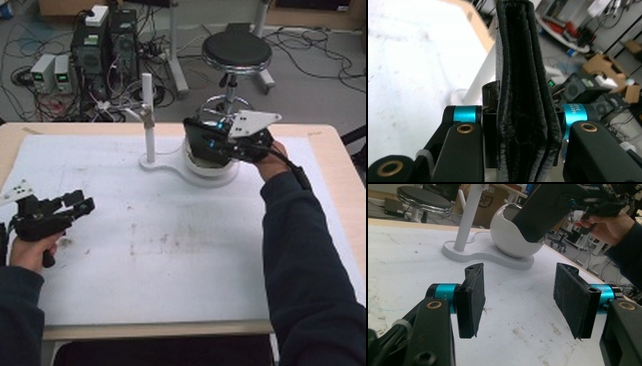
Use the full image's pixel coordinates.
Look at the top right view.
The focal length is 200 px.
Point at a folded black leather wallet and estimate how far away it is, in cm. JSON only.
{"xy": [525, 114], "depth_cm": 7.3}
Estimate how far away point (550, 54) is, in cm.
244.0
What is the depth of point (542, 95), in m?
0.073
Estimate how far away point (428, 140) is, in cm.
25.2
